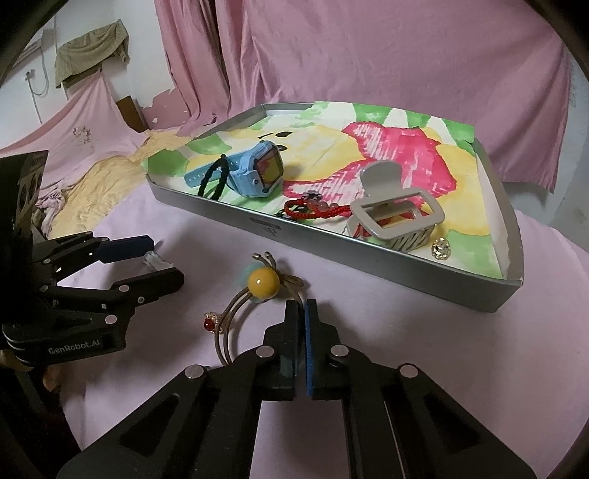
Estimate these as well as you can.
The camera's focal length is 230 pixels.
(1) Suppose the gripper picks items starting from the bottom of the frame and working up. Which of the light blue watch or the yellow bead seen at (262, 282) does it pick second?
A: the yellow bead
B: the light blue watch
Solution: B
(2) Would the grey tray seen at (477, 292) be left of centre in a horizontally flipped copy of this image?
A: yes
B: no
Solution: A
